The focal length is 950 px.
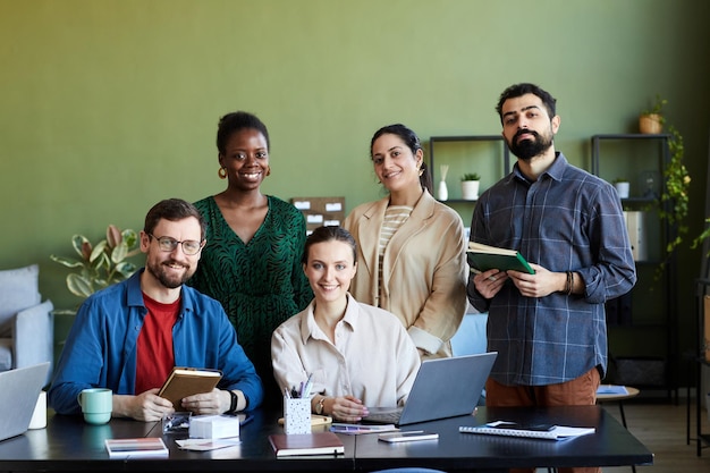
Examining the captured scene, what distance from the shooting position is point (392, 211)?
3.20 metres

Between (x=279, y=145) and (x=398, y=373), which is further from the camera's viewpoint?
(x=279, y=145)

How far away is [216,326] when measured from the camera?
2723 millimetres

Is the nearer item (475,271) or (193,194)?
(475,271)

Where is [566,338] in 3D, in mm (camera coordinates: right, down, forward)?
(631, 304, 2846)

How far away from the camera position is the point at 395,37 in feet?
22.2

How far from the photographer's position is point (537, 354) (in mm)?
2852

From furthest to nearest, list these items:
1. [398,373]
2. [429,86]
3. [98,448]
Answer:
[429,86] > [398,373] > [98,448]

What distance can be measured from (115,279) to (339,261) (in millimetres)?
4275

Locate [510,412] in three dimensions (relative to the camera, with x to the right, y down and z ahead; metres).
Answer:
(0.41, 0.47, 2.54)

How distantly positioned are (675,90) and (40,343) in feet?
15.3

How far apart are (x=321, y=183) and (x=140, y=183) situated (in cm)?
129

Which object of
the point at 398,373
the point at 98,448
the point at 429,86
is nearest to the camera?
the point at 98,448

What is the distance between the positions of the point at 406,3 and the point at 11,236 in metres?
3.27

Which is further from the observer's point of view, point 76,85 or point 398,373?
point 76,85

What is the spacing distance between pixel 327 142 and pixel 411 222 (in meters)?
3.71

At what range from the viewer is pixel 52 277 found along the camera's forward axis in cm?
685

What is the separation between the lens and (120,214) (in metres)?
6.80

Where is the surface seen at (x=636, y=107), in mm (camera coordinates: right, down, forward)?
(1996, -916, 6758)

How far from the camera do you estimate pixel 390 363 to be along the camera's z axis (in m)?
2.68

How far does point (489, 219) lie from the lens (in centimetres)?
306

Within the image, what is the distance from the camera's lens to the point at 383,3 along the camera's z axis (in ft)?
22.2

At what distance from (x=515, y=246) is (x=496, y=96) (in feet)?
13.1
